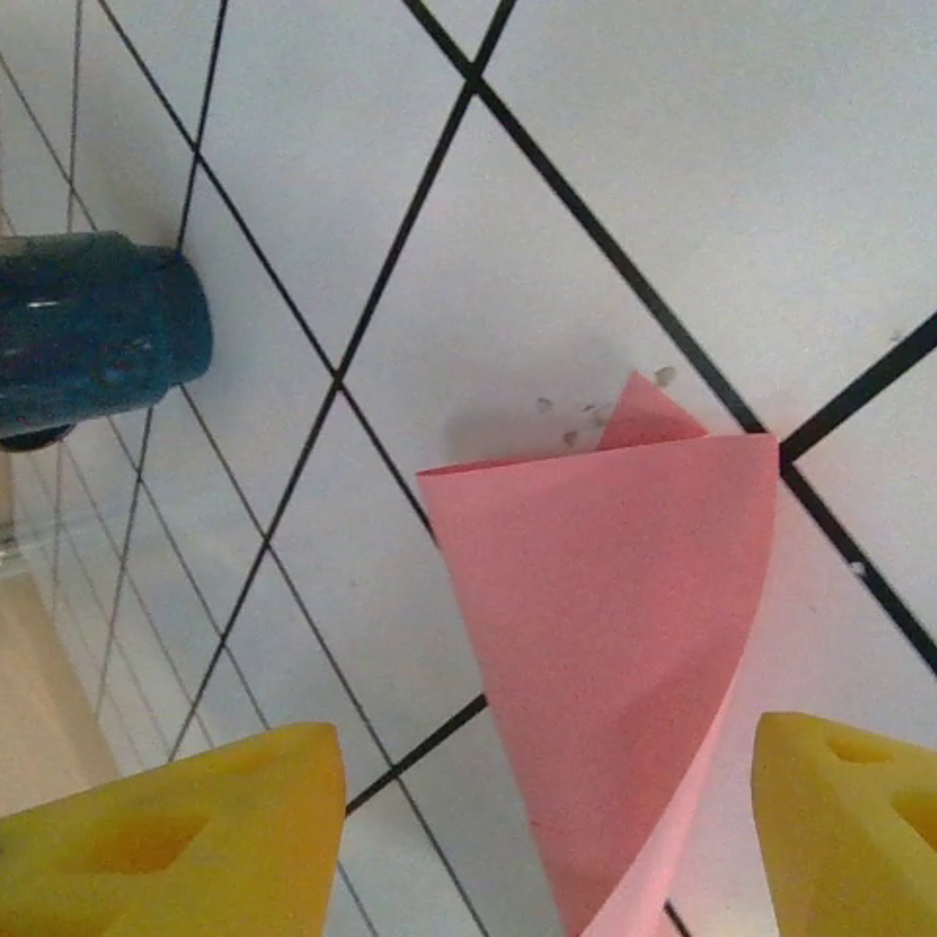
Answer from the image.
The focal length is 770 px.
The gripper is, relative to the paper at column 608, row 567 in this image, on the left.
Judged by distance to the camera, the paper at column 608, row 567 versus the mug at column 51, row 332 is closer.
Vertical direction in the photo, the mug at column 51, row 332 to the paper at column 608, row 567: down.
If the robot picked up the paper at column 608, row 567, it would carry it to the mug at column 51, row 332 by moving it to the left in the frame.
